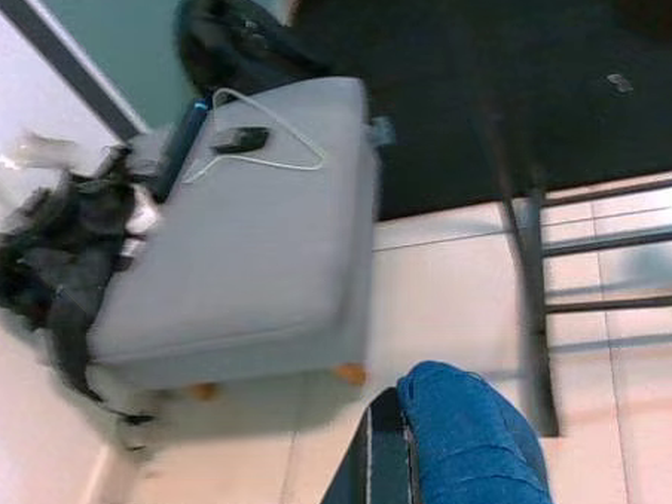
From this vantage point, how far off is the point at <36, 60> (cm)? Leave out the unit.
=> 116.5
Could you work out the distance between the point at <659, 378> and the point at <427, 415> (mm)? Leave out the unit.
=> 956
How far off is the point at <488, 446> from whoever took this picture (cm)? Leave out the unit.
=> 8.0
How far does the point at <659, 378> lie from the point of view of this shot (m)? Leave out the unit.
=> 0.893
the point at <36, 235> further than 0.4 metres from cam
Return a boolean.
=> True
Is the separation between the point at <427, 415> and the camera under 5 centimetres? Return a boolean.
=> False
